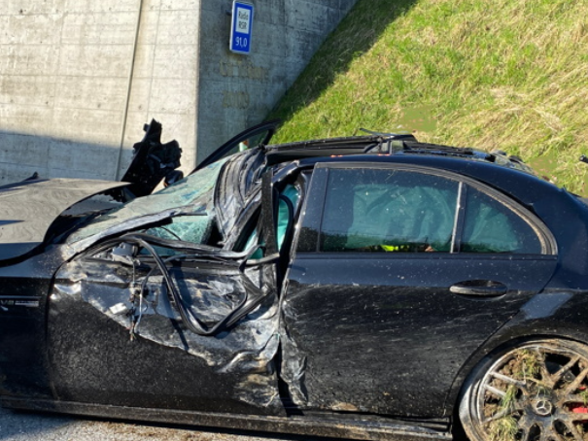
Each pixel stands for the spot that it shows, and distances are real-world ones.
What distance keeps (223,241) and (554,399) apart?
1.75 meters

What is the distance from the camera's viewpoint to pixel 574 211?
4.10 meters

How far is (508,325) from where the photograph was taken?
3.90m

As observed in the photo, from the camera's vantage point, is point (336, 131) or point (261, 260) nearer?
point (261, 260)

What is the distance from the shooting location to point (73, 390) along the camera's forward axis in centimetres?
416

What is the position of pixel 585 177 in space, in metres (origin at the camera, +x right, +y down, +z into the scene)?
(4.14, -0.60, 12.55)

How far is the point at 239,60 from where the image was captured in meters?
16.0

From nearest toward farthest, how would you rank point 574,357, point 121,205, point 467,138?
1. point 574,357
2. point 121,205
3. point 467,138

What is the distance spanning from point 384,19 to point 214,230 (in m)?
14.6

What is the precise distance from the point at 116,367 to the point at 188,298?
19.5 inches

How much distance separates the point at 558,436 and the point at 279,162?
219 cm

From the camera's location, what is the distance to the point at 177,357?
13.3 feet

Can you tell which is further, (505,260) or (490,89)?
(490,89)

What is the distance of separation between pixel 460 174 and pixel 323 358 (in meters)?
1.10

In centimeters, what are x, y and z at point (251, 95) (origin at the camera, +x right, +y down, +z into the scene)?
(-83, -238, 1641)

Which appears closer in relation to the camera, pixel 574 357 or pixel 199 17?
pixel 574 357

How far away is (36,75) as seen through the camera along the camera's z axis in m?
16.6

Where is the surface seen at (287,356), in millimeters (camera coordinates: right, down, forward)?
(-33, 645, 3988)

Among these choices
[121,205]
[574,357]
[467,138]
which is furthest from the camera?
[467,138]

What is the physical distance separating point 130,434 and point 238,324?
826 millimetres

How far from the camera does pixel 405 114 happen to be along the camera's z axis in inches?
624

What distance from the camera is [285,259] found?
412 centimetres

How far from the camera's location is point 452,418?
4010 mm
